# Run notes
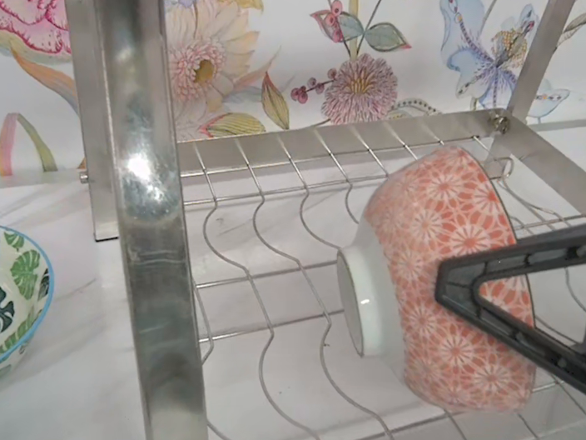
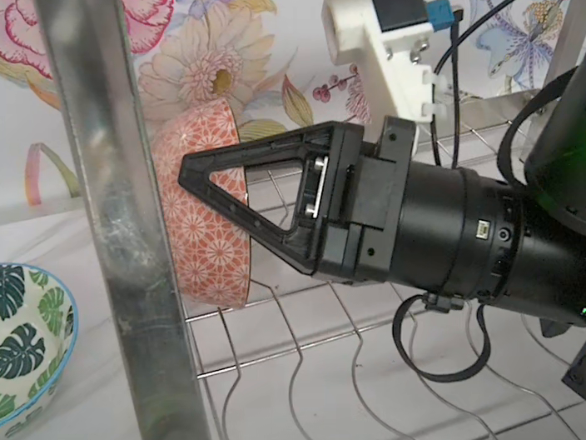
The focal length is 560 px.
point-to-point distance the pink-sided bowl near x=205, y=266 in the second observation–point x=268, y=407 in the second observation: 10.7 cm
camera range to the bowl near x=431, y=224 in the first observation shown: 21.4 cm
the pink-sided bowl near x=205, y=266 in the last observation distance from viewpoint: 28.8 cm
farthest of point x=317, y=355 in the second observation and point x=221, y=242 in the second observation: point x=317, y=355 in the second observation
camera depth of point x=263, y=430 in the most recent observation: 33.2 cm
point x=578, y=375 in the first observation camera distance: 19.0 cm
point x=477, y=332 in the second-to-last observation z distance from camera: 20.5 cm
